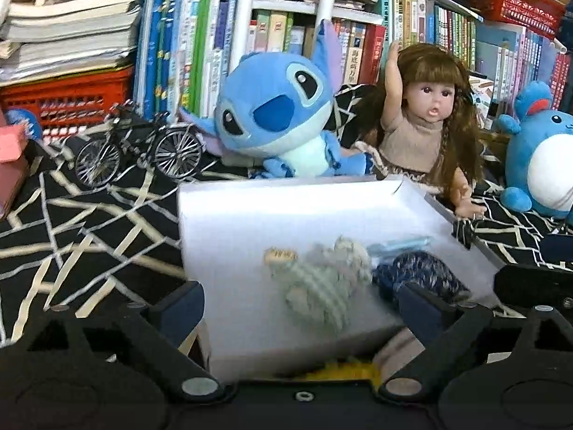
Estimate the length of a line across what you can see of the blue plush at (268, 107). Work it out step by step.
Actual size: about 15.6 cm
Edge pixels: (255, 53), (285, 177)
Size in the image = sqrt((285 - 255)^2 + (177 - 53)^2) = 128 px
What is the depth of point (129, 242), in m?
0.32
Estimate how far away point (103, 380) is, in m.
0.05
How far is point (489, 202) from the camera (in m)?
0.52
